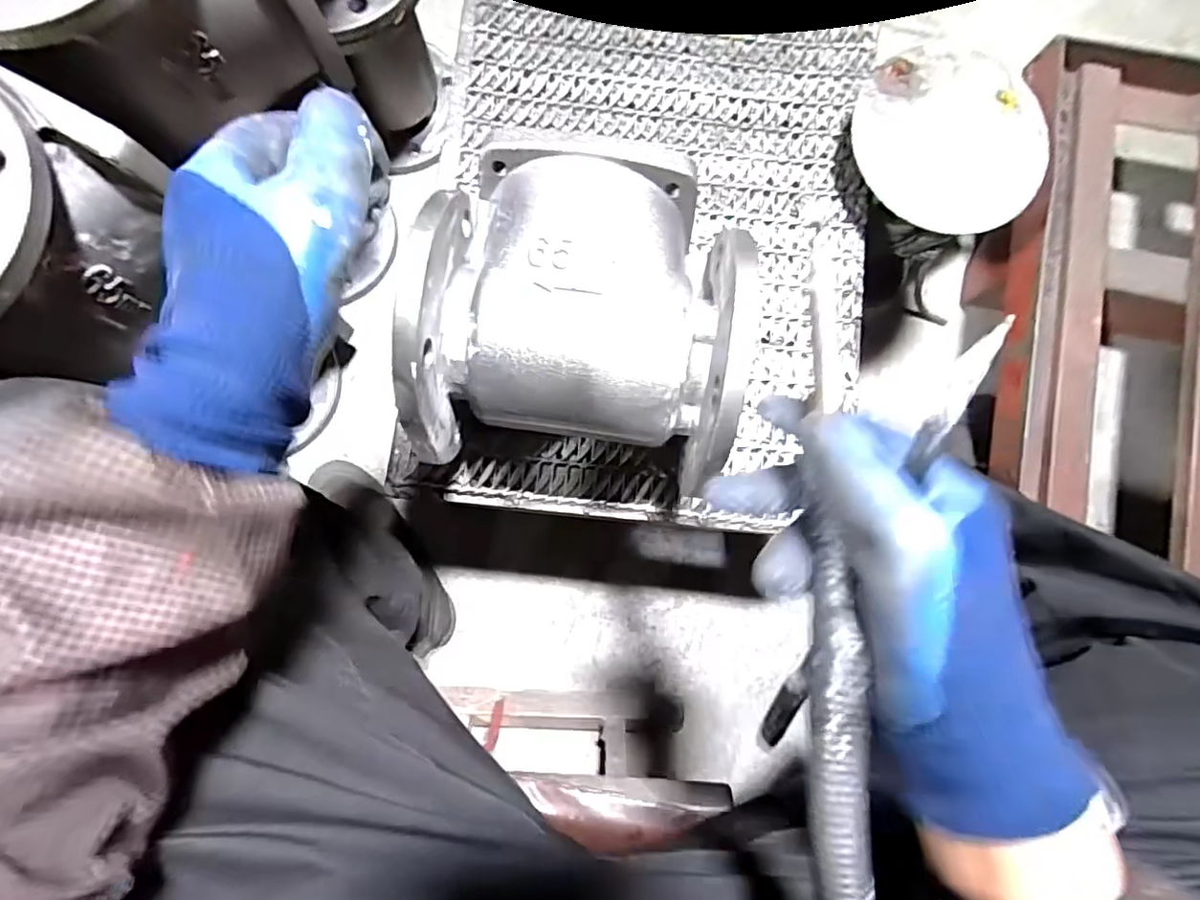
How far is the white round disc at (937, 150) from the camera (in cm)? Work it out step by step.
Opposite edges: (850, 139), (1049, 139)
True size: about 17.0 cm
Size in pixels = 1049 - 850 = 199 px
Focal length: about 570 px
Distance from the camera = focal length * true size / size in pixels = 570 * 17.0 / 199 = 48.7 cm
